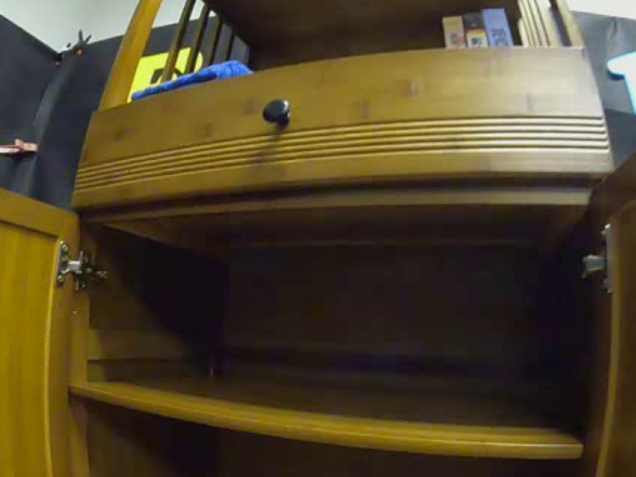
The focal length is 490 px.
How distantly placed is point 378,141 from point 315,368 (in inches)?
16.42

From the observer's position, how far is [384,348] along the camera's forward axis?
649mm

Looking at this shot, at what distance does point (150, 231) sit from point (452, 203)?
378 millimetres

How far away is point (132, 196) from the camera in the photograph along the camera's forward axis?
0.48m

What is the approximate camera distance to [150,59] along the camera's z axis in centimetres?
107.7

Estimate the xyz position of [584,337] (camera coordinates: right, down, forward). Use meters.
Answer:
(0.224, 0.088, 0.346)

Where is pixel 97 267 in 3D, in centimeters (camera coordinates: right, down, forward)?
(-26.7, 3.3, 53.2)

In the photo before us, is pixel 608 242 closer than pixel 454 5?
Yes

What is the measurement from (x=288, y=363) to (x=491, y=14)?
704mm

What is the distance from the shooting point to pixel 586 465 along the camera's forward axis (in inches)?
11.26

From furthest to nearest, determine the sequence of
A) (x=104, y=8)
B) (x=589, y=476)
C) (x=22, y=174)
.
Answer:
(x=104, y=8) > (x=22, y=174) > (x=589, y=476)

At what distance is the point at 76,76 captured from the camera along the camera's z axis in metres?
1.15

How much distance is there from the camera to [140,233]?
1.943 ft

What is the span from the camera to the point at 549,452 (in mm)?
298

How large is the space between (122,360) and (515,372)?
523 mm

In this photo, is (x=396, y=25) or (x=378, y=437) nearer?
(x=378, y=437)

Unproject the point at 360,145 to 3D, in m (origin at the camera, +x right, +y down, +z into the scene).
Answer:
(0.037, -0.091, 0.402)

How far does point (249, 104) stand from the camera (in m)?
0.46

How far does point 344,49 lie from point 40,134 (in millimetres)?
816

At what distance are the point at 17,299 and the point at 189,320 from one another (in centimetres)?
29.0

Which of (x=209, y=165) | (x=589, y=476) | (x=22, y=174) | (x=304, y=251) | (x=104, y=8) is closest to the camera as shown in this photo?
(x=589, y=476)

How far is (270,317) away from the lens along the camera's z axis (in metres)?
0.72

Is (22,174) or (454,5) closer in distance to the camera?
(454,5)
